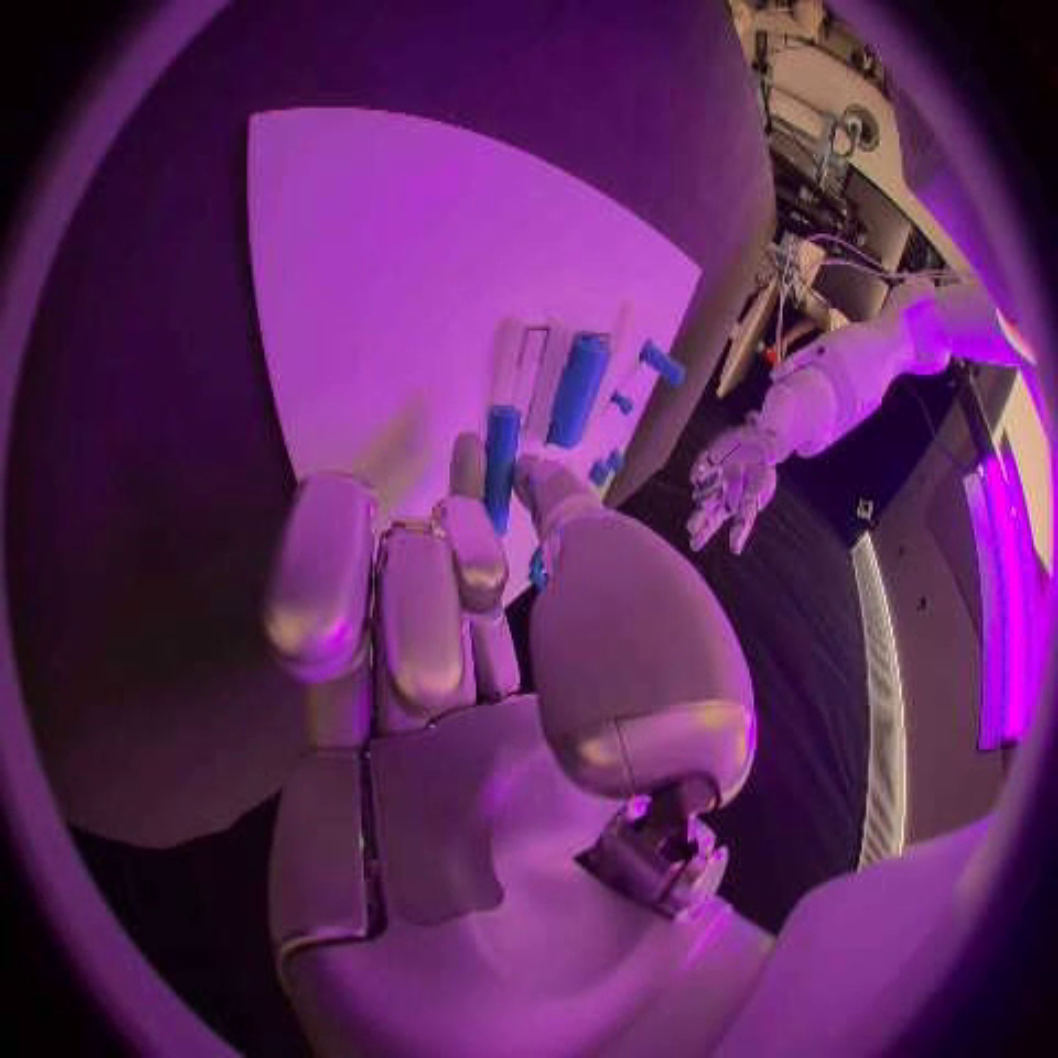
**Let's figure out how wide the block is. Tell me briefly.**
The block is approximately 25 mm in width.

